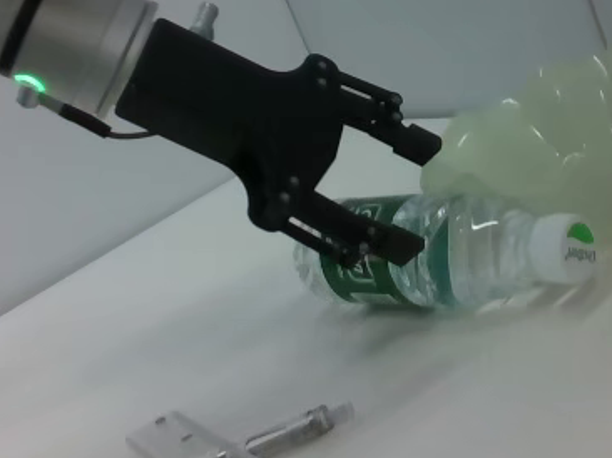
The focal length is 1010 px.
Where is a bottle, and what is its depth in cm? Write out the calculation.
Pixel: (490, 253)
Edges: (445, 198), (445, 306)
Size in the image = 306 - 198 = 108 px
Physical size ≈ 5.2 cm
Depth = focal length · physical size / size in the image = 1010 · 5.2 / 108 = 48.6 cm
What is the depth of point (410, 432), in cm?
44.0
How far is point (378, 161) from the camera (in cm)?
84.5
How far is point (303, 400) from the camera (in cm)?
50.7
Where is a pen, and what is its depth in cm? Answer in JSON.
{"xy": [318, 420], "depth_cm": 46.9}
